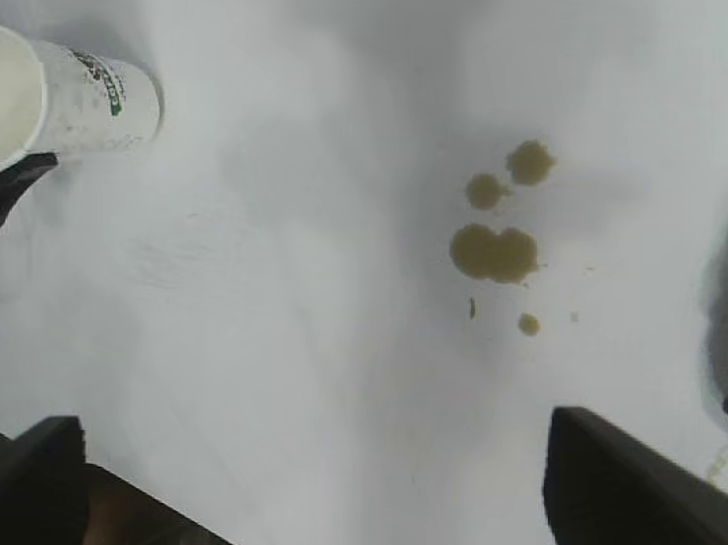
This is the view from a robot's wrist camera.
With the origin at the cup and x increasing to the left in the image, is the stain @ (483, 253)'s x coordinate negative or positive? negative
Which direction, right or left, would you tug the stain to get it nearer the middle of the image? left
